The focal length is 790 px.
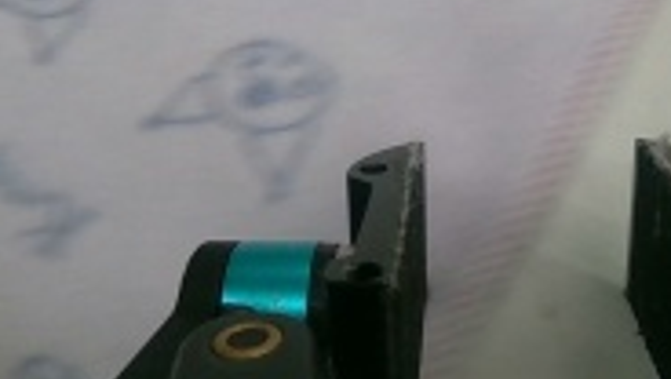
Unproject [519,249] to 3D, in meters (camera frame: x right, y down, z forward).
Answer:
(0.026, 0.008, 0.107)

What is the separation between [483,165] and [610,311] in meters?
0.027

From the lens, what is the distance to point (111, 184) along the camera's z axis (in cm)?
12.3

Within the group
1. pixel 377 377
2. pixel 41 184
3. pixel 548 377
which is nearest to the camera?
pixel 377 377

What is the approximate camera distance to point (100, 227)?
119 millimetres

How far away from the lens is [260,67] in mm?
128

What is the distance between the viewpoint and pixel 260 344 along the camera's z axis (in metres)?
0.069

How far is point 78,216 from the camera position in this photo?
0.397 ft

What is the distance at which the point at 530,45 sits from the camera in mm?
134

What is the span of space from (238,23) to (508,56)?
46 millimetres

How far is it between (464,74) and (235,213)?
41 mm

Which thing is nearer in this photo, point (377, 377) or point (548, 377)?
point (377, 377)

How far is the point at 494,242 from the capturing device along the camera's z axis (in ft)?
0.353

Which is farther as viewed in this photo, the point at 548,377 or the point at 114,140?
the point at 114,140

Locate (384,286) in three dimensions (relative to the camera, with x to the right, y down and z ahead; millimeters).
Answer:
(5, 8, 70)

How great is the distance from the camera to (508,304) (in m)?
0.107

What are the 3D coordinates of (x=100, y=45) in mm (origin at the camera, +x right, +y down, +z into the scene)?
(-39, -24, 140)

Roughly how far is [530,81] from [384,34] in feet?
0.086

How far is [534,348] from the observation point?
10.4 centimetres

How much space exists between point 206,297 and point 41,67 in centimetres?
7.9

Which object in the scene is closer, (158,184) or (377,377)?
(377,377)

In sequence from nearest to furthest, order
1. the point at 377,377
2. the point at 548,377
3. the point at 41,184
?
the point at 377,377, the point at 548,377, the point at 41,184

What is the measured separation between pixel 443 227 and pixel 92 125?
58 mm
